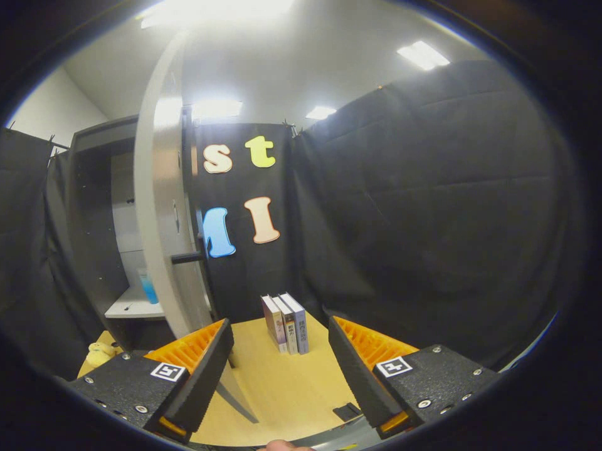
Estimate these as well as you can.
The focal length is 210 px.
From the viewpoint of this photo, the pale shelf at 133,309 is 16 in away.
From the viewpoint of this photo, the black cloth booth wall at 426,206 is 26 in away.
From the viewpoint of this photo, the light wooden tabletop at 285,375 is 20 in away.
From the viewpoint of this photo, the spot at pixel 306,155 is 51 in away.
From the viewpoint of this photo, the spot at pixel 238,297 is 43 in away.
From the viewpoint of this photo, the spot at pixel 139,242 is 23 in away.
